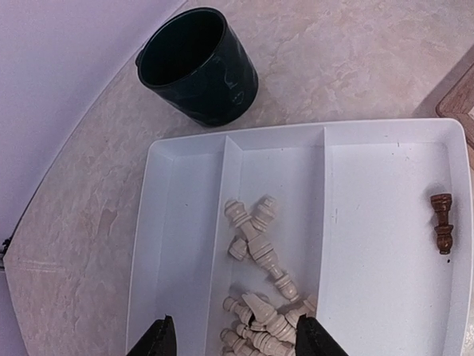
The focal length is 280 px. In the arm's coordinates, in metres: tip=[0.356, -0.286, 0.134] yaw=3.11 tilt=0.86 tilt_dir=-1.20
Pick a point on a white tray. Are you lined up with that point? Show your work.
White tray: pixel (353, 183)
Where the gripper would land if lowered straight down: (300, 302)
Gap right in the image ≈ 0.048 m
Gap up in the image ≈ 0.086 m
Image right, in the arm's axes = (cos(yaw), sin(yaw)) = (cos(3.11), sin(3.11)) = (-1.000, 0.032)
Image up, in the arm's axes = (-sin(yaw), cos(yaw)) = (-0.032, -1.000)
Move = gap right * image right + gap up * image up = 0.048 * (-1.000, 0.032) + 0.086 * (-0.032, -1.000) = (-0.051, -0.084) m
New position = tip + move = (0.356, -0.286) + (-0.051, -0.084) = (0.305, -0.370) m
Length of the move = sqrt((-0.051)^2 + (-0.084)^2) = 0.098 m
Lined up (within 0.02 m)? 0.098 >= 0.02, so no
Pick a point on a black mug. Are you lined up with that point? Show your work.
Black mug: pixel (202, 43)
Where the gripper would land if lowered straight down: (300, 302)
Gap right in the image ≈ -0.058 m
Gap up in the image ≈ 0.233 m
Image right, in the arm's axes = (cos(yaw), sin(yaw)) = (cos(3.11), sin(3.11)) = (-1.000, 0.032)
Image up, in the arm's axes = (-sin(yaw), cos(yaw)) = (-0.032, -1.000)
Move = gap right * image right + gap up * image up = -0.058 * (-1.000, 0.032) + 0.233 * (-0.032, -1.000) = (0.051, -0.235) m
New position = tip + move = (0.356, -0.286) + (0.051, -0.235) = (0.407, -0.521) m
Length of the move = sqrt(0.051^2 + (-0.235)^2) = 0.240 m
Lined up (within 0.02 m)? 0.240 >= 0.02, so no
